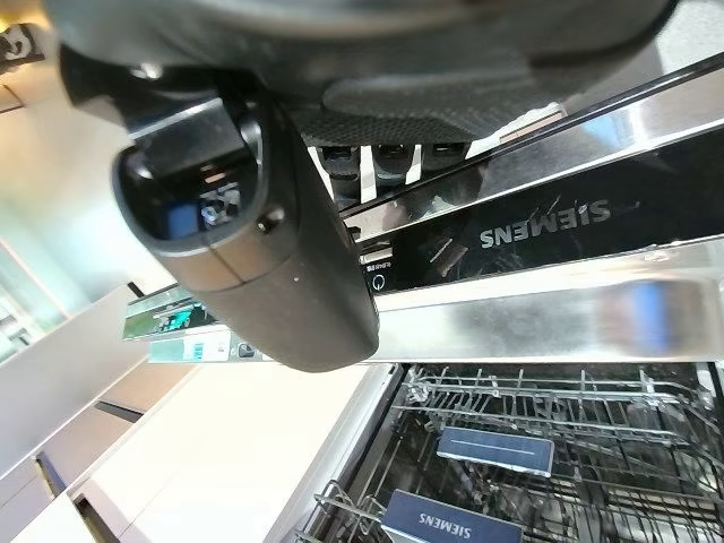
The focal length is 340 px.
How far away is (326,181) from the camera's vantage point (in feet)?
0.47

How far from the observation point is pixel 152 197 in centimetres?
6.8

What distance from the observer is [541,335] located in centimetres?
9.9

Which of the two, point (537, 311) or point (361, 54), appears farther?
point (537, 311)

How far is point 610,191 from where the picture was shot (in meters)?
0.09

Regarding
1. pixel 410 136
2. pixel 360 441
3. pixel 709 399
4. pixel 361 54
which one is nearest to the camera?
pixel 361 54

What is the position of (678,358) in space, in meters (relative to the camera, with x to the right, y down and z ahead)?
(0.079, 0.019, 0.086)

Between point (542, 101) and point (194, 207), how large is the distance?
6.8cm

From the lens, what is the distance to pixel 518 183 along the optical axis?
0.11 m

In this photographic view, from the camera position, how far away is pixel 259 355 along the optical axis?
0.735ft

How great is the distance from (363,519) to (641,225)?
707mm

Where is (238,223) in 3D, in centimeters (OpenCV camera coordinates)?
(-2.2, -1.1, 6.1)

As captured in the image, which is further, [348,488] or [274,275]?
[348,488]

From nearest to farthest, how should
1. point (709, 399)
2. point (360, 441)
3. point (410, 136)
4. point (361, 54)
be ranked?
point (361, 54)
point (410, 136)
point (709, 399)
point (360, 441)

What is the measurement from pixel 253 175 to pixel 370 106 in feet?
0.08

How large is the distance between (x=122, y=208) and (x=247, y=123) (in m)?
0.03

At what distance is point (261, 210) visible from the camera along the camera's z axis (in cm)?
6.1

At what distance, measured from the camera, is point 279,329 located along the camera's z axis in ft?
0.28

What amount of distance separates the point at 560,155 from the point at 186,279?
0.11 m

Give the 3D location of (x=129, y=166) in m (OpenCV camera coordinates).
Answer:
(-0.046, -0.023, 0.068)

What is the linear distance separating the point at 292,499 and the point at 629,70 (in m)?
0.72

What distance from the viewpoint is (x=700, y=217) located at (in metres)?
0.08

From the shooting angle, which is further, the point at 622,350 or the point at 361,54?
the point at 622,350
